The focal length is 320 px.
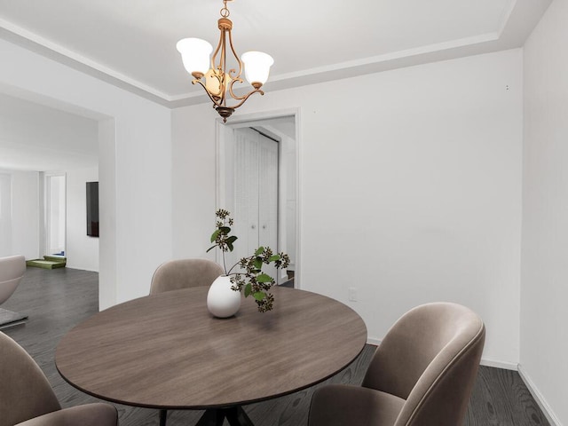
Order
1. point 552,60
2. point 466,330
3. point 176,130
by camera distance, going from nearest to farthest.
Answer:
point 466,330
point 552,60
point 176,130

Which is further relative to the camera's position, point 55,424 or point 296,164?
point 296,164

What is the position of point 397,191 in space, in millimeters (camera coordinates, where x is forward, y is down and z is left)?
(2746, -186, -970)

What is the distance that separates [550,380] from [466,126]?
1780 millimetres

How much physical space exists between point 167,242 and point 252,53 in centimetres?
275

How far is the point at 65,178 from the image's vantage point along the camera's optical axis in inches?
313

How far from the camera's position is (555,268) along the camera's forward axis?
71.2 inches

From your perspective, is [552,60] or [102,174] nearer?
[552,60]

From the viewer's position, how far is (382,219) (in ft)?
9.18

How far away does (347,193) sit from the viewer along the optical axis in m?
2.92

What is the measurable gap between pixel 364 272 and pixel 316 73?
5.99 feet

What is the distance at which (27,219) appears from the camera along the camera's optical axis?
8180 millimetres

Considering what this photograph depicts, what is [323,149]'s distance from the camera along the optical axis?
9.89 feet

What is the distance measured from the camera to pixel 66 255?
769 centimetres

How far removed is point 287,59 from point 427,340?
2378 mm

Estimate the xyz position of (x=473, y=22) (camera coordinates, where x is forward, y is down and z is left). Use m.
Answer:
(2.15, -1.28, -1.27)

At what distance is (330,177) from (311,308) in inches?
66.5

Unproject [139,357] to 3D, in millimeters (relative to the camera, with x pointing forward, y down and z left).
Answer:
(1024, 461, 461)

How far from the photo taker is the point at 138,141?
3.45 metres

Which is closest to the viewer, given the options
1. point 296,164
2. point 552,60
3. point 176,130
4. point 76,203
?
point 552,60

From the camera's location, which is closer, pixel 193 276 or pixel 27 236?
pixel 193 276

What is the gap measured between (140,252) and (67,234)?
5.59 meters

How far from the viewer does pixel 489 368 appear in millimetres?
2430
